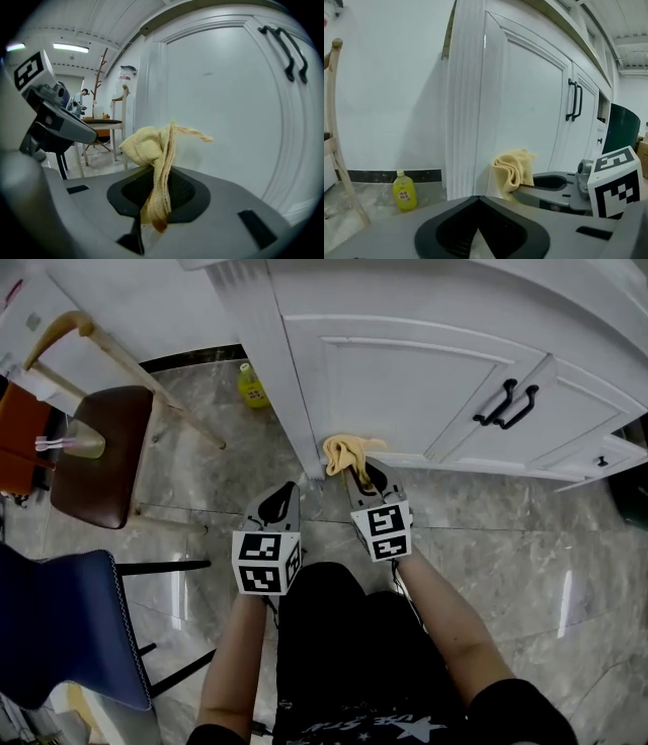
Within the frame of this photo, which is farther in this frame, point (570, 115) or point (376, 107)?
point (376, 107)

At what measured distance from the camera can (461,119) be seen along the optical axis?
0.171m

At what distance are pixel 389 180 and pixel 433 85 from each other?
0.678 metres

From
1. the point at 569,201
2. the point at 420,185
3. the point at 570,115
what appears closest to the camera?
the point at 569,201

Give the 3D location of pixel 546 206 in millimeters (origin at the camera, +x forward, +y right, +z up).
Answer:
(125, 88, -106)

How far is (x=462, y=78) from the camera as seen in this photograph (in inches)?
6.36

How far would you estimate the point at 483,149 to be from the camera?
197mm

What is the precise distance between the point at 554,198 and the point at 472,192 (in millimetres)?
151

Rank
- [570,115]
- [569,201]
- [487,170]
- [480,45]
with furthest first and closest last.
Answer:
[570,115]
[487,170]
[480,45]
[569,201]

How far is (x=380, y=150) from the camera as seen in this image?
0.491 meters

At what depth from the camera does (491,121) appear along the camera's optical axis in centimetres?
19.5

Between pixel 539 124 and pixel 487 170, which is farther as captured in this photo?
pixel 539 124

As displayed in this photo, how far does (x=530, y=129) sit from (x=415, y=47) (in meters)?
0.730

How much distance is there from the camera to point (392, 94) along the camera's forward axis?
19.09 inches

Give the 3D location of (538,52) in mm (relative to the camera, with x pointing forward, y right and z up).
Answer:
(218, 119, 175)

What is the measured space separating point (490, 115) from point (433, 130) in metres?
0.521

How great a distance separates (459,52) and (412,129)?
22.42 inches

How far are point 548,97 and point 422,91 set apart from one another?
60.1 centimetres

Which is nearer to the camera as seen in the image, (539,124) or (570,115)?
(539,124)

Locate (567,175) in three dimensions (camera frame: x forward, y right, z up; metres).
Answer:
(0.171, 0.152, -0.081)

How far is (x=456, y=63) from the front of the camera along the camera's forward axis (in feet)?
0.505

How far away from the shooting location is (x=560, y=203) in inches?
4.46

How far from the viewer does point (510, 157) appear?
18.5cm
